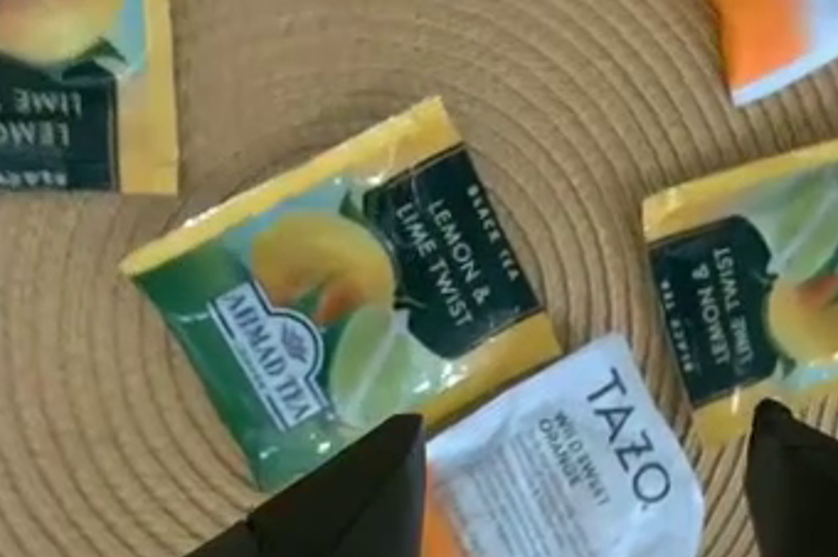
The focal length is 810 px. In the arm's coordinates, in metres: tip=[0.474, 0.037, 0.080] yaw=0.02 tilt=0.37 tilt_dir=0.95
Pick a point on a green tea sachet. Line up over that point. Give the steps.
Green tea sachet: pixel (794, 252)
Spot straight below the gripper: (495, 380)
Gap right in the image ~ 0.076 m
Gap up in the image ~ 0.030 m
Image right, in the arm's axes = (cos(yaw), sin(yaw)) = (cos(0.02), sin(0.02)) = (1.000, 0.020)
Image up, in the arm's axes = (-sin(yaw), cos(yaw)) = (-0.020, 1.000)
Move = gap right * image right + gap up * image up = 0.076 * (1.000, 0.020) + 0.030 * (-0.020, 1.000) = (0.075, 0.032) m
Goal = tip + move = (0.474, 0.037) + (0.075, 0.032) = (0.549, 0.069) m
Length of the move = sqrt(0.075**2 + 0.032**2) = 0.082 m
Lined up already (within 0.02 m)? 0.082 >= 0.02, so no
